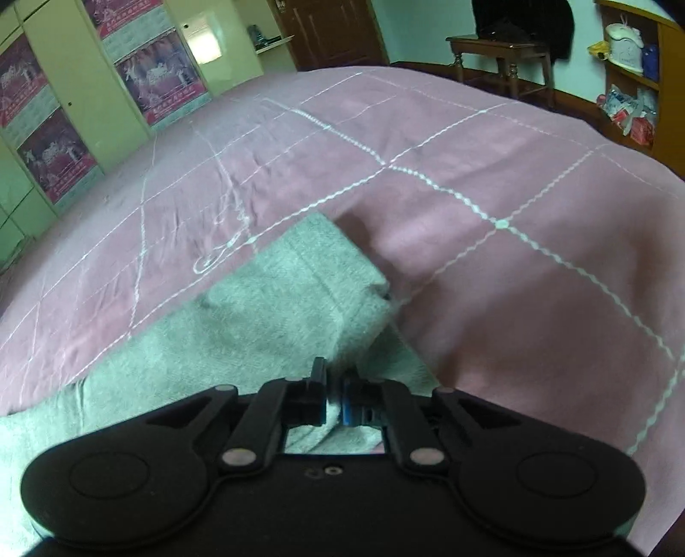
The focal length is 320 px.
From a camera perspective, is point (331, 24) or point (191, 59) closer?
point (191, 59)

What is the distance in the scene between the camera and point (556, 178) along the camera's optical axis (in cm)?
20.8

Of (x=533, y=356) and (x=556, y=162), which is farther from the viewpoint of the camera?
(x=556, y=162)

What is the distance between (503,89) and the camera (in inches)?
53.38

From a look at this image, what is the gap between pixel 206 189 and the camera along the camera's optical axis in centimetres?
40.2

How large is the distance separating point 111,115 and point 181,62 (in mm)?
488

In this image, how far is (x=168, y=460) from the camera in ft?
0.165

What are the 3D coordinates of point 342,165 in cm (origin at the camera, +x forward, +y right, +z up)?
(32.1, 0.7, 13.7)

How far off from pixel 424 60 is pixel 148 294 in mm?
2700

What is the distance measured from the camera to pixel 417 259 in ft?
0.680

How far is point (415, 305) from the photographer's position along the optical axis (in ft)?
0.609

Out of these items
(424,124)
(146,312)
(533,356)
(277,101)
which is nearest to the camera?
(533,356)

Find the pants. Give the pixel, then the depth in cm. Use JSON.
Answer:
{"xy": [273, 300], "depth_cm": 21.6}

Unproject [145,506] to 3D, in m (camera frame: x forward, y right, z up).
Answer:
(0.037, -0.032, -0.036)

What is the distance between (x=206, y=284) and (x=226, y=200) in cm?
14.0

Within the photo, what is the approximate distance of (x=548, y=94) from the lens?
3.997 ft

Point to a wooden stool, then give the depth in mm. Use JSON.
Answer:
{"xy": [501, 56], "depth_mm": 1035}

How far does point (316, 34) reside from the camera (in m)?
1.867

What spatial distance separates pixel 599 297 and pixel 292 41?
2.587 meters
